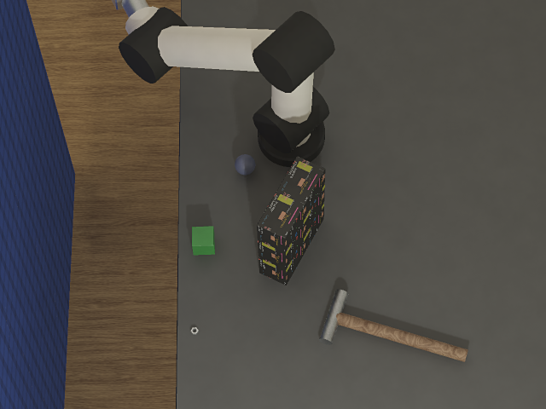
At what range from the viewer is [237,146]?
320.8 cm

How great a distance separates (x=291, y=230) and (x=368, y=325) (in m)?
0.266

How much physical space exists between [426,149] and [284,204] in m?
0.438

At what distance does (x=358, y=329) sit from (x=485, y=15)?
0.799 metres

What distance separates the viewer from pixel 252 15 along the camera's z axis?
3355 mm

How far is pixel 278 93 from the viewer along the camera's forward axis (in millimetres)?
2985

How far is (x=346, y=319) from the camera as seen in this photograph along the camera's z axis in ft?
9.843

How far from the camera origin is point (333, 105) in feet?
10.661

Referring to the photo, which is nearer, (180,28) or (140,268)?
(180,28)

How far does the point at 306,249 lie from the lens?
10.158 ft

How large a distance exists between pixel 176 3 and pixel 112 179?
587 millimetres

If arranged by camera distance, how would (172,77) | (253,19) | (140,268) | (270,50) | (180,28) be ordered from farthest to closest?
(172,77) > (140,268) > (253,19) > (180,28) > (270,50)

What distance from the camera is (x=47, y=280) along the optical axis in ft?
11.832

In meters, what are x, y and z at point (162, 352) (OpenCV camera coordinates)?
(-0.281, 0.377, 3.895)

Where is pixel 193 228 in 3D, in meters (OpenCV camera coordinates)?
(-0.160, 0.049, 3.075)

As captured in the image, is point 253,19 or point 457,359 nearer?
point 457,359

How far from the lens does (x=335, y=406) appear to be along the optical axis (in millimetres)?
2947
